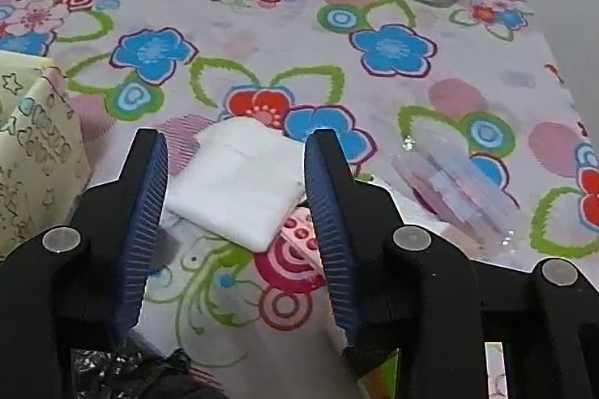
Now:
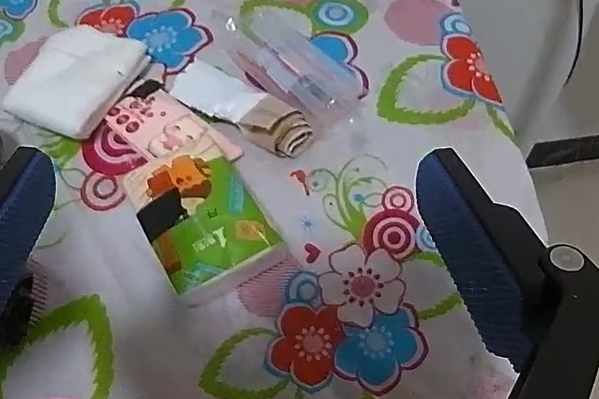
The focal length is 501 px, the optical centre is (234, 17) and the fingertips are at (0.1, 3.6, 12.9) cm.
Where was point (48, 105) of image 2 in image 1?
[223, 212]
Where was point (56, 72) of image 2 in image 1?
[226, 173]
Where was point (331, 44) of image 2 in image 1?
[488, 168]
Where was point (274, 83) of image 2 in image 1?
[449, 211]
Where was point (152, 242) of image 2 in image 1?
[363, 377]
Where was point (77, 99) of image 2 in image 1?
[257, 210]
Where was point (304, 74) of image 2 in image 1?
[481, 205]
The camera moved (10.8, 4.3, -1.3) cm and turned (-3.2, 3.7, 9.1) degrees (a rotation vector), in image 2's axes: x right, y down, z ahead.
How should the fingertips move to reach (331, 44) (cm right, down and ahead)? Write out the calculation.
In image 1: (488, 168)
Lens distortion: too large to triangulate
Depth by eye ≈ 35.0 cm
Right of the camera = (x − centre x) × depth / focal length = (331 − 234) × 35.0 / 501 = 6.8 cm
Down from the camera = (y − centre y) × depth / focal length = (44 − 17) × 35.0 / 501 = 1.9 cm
From the fingertips = (right, down, depth) − fingertips = (6.8, 1.9, 35.0) − (0.1, 3.6, 12.9) = (6.7, -1.7, 22.1) cm
Between the fingers? no
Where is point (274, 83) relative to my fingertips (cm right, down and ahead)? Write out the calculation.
In image 1: (449, 211)
Lens distortion: too large to triangulate
Depth by eye ≈ 29.6 cm
Right of the camera = (x − centre x) × depth / focal length = (274 − 234) × 29.6 / 501 = 2.4 cm
Down from the camera = (y − centre y) × depth / focal length = (83 − 17) × 29.6 / 501 = 3.9 cm
From the fingertips = (right, down, depth) − fingertips = (2.4, 3.9, 29.6) − (0.1, 3.6, 12.9) = (2.3, 0.3, 16.7) cm
Between the fingers? no
